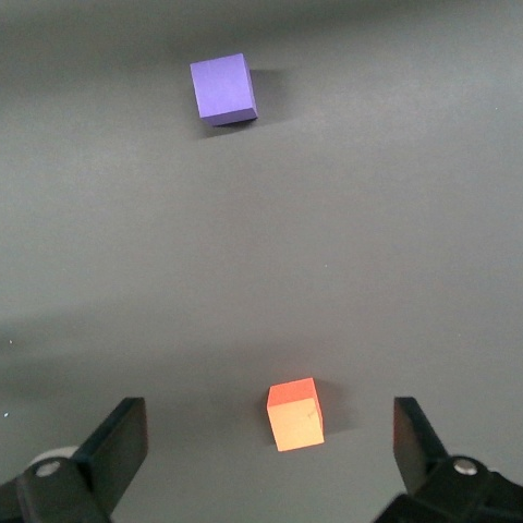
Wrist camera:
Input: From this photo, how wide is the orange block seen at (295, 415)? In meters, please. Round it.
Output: 0.07 m.
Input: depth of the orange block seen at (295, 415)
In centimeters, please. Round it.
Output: 53 cm.
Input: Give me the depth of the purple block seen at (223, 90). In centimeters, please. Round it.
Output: 48 cm.
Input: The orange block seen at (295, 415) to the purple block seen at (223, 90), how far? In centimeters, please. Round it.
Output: 40 cm.
